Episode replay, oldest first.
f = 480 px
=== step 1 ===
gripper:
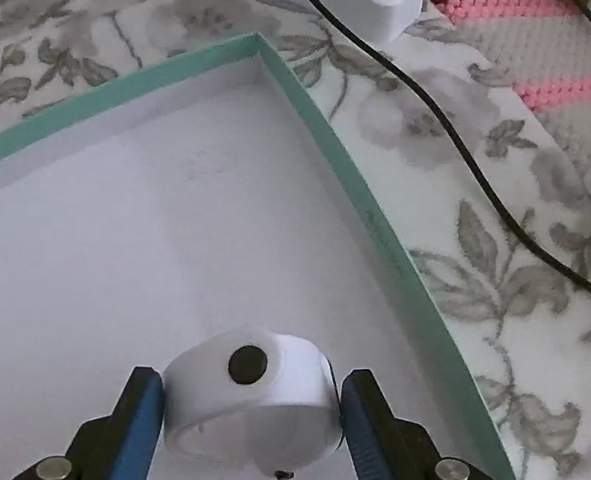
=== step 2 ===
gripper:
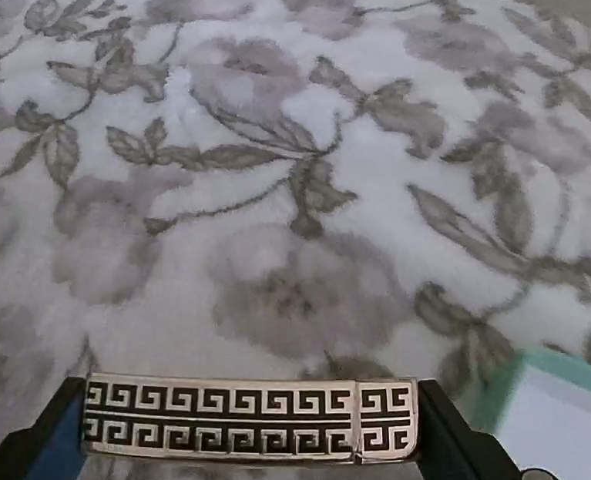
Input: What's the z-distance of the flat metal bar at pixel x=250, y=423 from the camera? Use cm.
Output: around 9.9 cm
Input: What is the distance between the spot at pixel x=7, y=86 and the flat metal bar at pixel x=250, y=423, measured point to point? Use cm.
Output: around 21.8 cm
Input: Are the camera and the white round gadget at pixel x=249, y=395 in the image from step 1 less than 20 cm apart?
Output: yep
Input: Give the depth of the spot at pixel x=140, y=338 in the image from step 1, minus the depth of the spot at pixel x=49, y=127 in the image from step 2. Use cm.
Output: -3.7 cm
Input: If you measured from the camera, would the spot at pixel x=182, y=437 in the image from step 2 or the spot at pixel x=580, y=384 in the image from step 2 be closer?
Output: the spot at pixel x=182, y=437 in the image from step 2
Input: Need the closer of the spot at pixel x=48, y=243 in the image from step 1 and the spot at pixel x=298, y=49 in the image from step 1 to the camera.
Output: the spot at pixel x=48, y=243 in the image from step 1
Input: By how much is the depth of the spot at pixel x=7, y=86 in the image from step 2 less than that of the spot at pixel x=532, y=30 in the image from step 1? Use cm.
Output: 6.4 cm
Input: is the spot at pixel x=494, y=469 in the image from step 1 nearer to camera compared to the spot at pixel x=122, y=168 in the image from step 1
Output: yep
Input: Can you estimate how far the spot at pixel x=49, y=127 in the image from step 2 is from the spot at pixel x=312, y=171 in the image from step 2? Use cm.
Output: around 13.2 cm
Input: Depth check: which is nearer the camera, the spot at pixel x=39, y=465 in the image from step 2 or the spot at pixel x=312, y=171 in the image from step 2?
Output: the spot at pixel x=39, y=465 in the image from step 2
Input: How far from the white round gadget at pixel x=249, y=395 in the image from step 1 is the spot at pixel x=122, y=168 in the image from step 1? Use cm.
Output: around 14.3 cm
